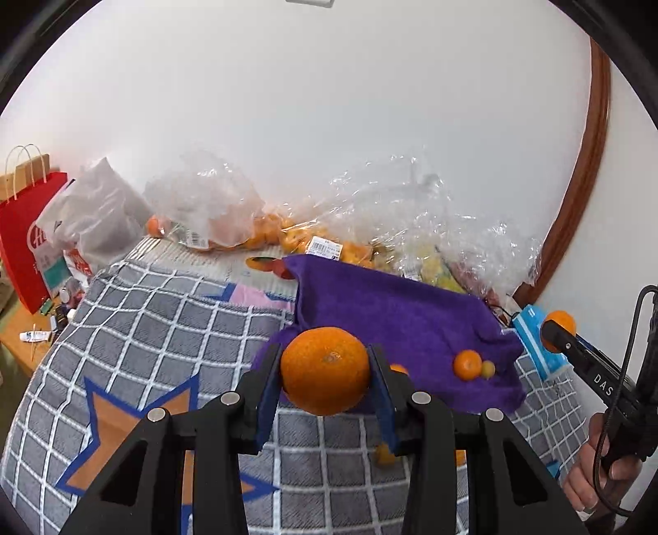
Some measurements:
- Please tell me the depth of pixel 286,245 as seen from the camera. I need it in centimetres.
- roughly 42.6 cm
- Is pixel 478,425 farther from the camera than pixel 502,240, or is it the other way around?
- pixel 502,240
- the camera and pixel 183,133 less than 20 cm apart? (Y/N)
- N
- Let me check the distance from pixel 365,361 to pixel 478,425. I need it in centimetres.
- roughly 5.3 cm
- how far is it pixel 183,133 to pixel 286,245
I need it in centimetres.
- roughly 30.8 cm
- closer to camera: pixel 259,80 or pixel 365,361?
- pixel 365,361
